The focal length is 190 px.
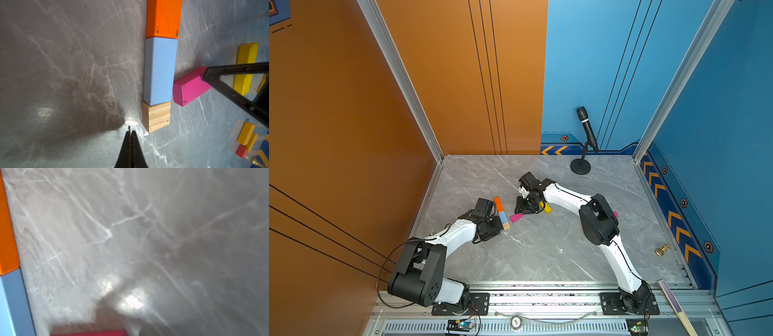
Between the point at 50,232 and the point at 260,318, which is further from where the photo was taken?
the point at 50,232

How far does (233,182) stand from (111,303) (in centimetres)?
6.9

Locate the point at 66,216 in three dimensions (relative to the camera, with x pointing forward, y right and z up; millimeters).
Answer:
(93, -35, 17)

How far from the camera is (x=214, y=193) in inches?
2.77

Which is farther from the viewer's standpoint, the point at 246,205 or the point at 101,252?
the point at 101,252

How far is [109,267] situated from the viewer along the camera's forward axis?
0.09 meters

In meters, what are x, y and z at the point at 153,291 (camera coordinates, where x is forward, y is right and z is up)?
(0.088, 0.007, -0.016)

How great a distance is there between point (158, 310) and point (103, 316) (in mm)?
31

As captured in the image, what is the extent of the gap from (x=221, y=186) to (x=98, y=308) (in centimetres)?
7.6

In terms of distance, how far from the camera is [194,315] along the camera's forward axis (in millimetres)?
85

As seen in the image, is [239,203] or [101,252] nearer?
[239,203]

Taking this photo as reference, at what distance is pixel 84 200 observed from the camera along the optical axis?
0.09 meters

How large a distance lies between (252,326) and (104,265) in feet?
0.20

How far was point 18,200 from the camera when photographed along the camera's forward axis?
0.10 m

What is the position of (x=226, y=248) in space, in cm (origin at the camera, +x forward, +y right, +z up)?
(7.4, 3.1, 0.1)

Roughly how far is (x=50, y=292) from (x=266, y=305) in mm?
103

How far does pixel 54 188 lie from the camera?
0.296 ft

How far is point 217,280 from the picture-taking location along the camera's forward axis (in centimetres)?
7.8

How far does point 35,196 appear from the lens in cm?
9.6

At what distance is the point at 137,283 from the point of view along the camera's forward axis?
90mm

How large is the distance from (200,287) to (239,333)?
0.068 ft
